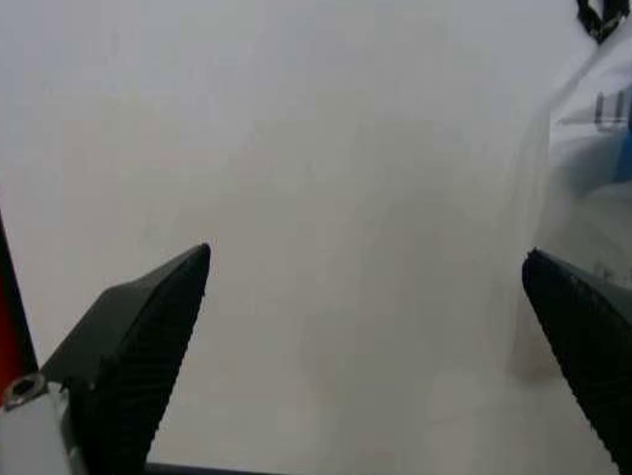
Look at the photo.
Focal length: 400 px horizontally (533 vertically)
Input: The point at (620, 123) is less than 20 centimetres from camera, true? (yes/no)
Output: No.
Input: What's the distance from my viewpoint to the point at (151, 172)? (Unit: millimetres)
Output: I'd say 475 millimetres.
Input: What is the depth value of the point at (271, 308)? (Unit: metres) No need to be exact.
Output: That's 0.51 metres.
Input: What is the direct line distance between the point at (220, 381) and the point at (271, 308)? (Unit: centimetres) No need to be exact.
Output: Around 12 centimetres.
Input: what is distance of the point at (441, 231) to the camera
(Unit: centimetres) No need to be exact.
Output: 45 centimetres from the camera.
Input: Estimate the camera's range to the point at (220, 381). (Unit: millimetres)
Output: 545 millimetres.
